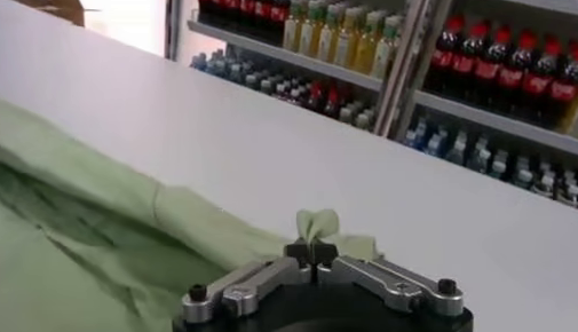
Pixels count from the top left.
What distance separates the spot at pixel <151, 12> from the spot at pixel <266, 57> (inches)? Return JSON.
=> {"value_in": 47.9}
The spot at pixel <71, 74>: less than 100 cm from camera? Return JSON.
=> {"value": true}
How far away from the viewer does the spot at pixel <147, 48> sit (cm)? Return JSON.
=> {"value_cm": 264.8}
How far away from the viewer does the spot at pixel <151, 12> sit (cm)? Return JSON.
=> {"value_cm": 252.0}
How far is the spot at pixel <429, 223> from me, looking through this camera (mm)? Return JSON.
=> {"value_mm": 436}
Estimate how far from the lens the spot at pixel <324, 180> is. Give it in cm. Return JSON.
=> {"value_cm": 47.9}
